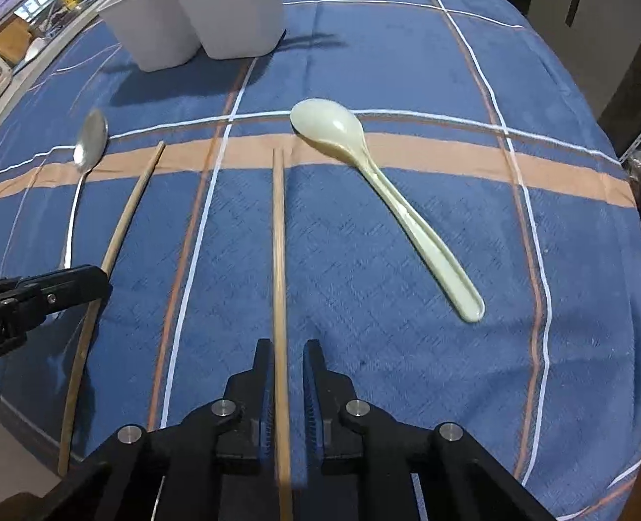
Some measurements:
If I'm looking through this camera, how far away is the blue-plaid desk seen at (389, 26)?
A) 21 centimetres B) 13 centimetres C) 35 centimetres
A) 21 centimetres
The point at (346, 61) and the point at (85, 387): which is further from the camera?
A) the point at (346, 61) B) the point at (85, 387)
A) the point at (346, 61)
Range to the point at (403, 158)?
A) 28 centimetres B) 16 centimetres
B) 16 centimetres
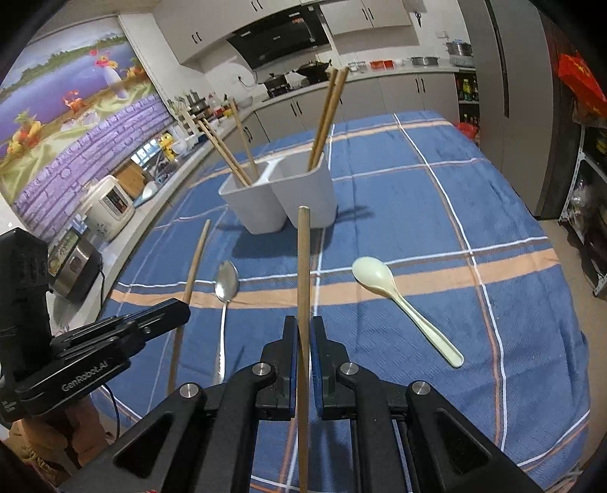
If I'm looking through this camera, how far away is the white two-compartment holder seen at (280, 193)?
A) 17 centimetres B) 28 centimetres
B) 28 centimetres
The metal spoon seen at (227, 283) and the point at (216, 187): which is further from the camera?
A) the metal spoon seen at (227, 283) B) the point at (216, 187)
B) the point at (216, 187)
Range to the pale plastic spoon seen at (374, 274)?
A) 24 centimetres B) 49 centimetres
A) 24 centimetres
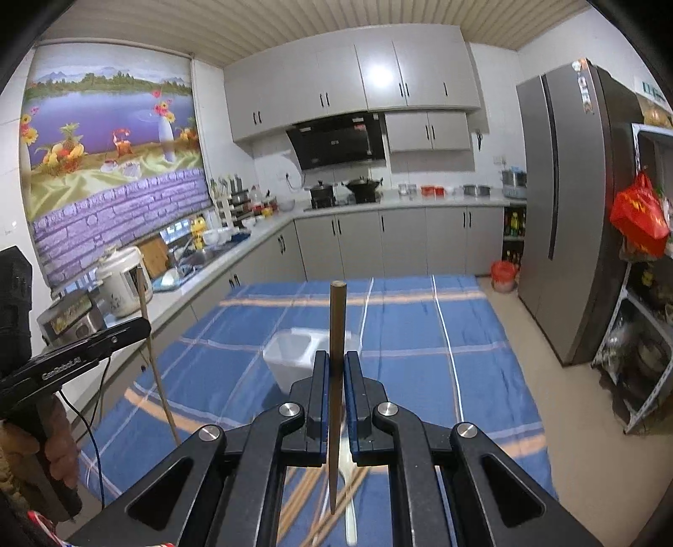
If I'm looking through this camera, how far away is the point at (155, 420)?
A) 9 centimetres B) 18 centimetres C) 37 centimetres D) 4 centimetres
C) 37 centimetres
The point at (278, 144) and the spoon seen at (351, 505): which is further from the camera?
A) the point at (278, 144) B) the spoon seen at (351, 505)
A) the point at (278, 144)
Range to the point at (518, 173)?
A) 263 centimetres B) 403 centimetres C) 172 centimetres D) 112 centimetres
C) 172 centimetres
